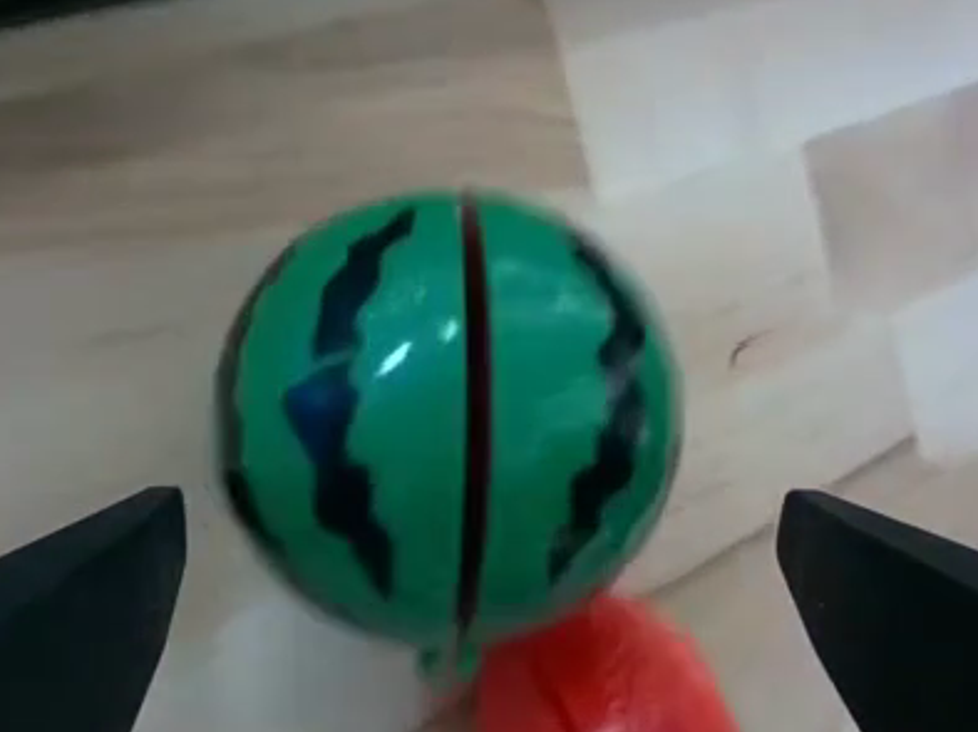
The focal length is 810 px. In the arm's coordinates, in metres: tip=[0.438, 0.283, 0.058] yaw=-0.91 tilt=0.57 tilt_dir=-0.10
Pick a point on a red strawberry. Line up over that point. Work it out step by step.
Red strawberry: pixel (606, 710)
Going straight down, the gripper lands at: (488, 522)
Error right in the image: about 0.024 m
Error up in the image: about -0.031 m
Image right, in the arm's axes = (cos(yaw), sin(yaw)) = (cos(-0.91), sin(-0.91)) = (0.614, -0.790)
Image up, in the arm's axes = (-sin(yaw), cos(yaw)) = (0.790, 0.614)
Move = error right * image right + error up * image up = 0.024 * (0.614, -0.790) + (-0.031) * (0.790, 0.614) = (-0.010, -0.038) m
Goal = tip + move = (0.438, 0.283) + (-0.010, -0.038) = (0.428, 0.245) m
Length of the move = sqrt((-0.010)^2 + (-0.038)^2) = 0.039 m
Lined up to begin with (within 0.02 m)? 0.039 >= 0.02, so no
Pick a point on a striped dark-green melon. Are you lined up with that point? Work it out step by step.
Striped dark-green melon: pixel (455, 428)
Going straight down, the gripper lands at: (488, 522)
Error right in the image: about -0.014 m
Error up in the image: about 0.012 m
Image right, in the arm's axes = (cos(yaw), sin(yaw)) = (cos(-0.91), sin(-0.91)) = (0.614, -0.790)
Image up, in the arm's axes = (-sin(yaw), cos(yaw)) = (0.790, 0.614)
Move = error right * image right + error up * image up = -0.014 * (0.614, -0.790) + 0.012 * (0.790, 0.614) = (0.001, 0.018) m
Goal = tip + move = (0.438, 0.283) + (0.001, 0.018) = (0.439, 0.301) m
Length of the move = sqrt(0.001^2 + 0.018^2) = 0.018 m
Lined up (within 0.02 m)? 0.018 < 0.02, so yes
